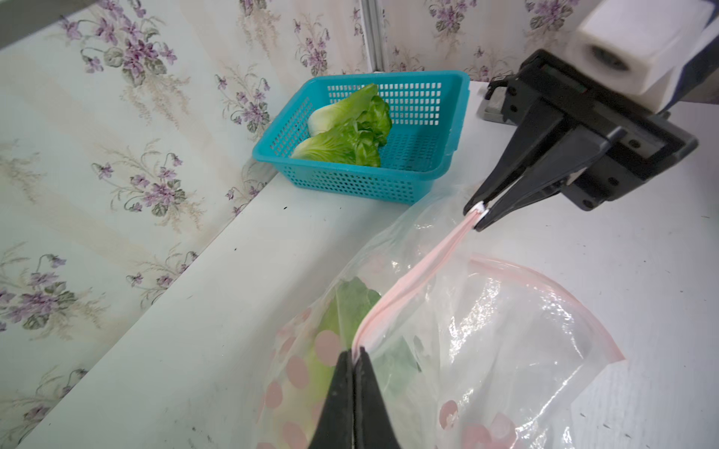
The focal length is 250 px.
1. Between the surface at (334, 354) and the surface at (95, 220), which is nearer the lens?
the surface at (334, 354)
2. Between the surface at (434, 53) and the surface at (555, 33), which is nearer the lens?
the surface at (555, 33)
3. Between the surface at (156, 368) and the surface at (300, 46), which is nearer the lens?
the surface at (156, 368)
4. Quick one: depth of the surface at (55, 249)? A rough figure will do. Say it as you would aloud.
thirty-five centimetres
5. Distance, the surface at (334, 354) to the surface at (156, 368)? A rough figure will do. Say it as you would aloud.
thirty-one centimetres
